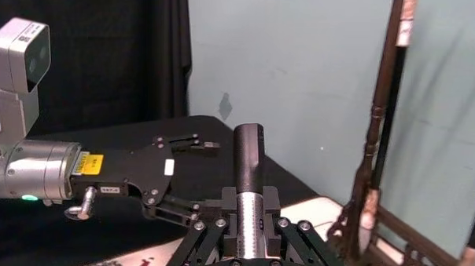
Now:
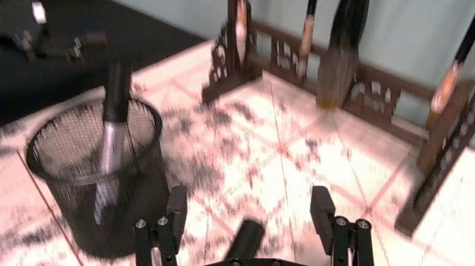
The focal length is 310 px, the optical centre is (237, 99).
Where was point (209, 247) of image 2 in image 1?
out of view
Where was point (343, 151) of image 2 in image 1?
out of view
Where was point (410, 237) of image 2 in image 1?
out of view
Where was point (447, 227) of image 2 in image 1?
out of view
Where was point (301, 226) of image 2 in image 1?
out of view
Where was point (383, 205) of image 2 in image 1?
out of view
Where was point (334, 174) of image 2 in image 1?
out of view
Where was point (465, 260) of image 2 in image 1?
out of view
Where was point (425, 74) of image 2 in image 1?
out of view
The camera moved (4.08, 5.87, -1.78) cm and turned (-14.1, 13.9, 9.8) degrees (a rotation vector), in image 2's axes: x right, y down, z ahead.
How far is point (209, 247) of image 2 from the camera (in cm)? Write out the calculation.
In image 1: out of view, so can't triangulate
Depth ~ 27.6 cm
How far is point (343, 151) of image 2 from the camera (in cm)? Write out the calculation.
In image 1: out of view, so can't triangulate
Depth ~ 38.0 cm
